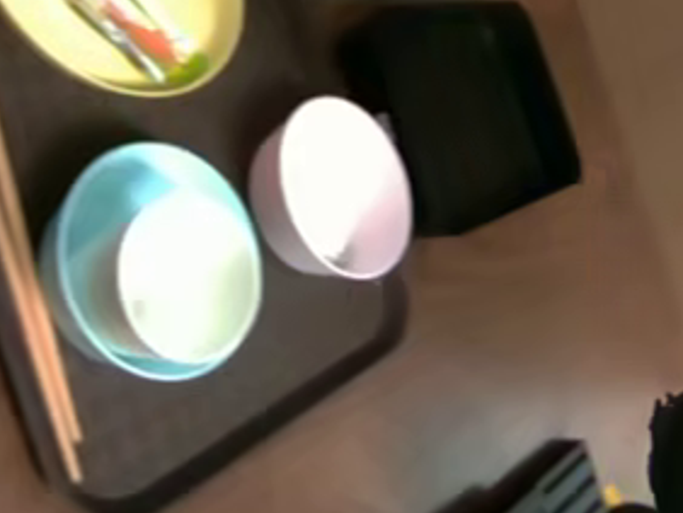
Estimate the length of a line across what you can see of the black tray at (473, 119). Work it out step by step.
True size ≈ 20.8 cm
Opposite edges: (415, 2), (510, 212)
Size in pixels = √((510 - 415)² + (212 - 2)²) = 230 px
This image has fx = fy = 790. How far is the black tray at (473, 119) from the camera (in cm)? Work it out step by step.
Depth = focal length × true size / size in pixels = 790 × 20.8 / 230 = 71.4 cm
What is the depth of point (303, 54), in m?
0.584
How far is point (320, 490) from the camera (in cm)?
48.3
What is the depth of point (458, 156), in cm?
68.3
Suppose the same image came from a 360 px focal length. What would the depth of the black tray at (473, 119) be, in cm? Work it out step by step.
Depth = focal length × true size / size in pixels = 360 × 20.8 / 230 = 32.6 cm
